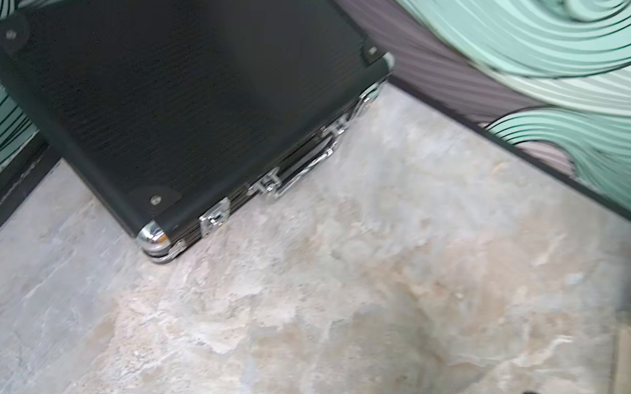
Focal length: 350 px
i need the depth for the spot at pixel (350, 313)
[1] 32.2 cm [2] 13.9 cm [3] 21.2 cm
1
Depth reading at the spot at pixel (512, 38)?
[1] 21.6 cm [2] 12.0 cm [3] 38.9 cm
3
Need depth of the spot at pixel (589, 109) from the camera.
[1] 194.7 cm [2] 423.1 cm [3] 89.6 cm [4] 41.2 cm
4
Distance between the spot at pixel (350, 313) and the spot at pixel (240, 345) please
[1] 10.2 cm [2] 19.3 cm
1
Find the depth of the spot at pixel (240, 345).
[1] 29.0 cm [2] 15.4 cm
1
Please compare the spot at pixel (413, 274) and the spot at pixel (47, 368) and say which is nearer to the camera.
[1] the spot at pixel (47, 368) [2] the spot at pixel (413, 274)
1
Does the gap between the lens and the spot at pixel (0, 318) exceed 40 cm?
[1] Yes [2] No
2
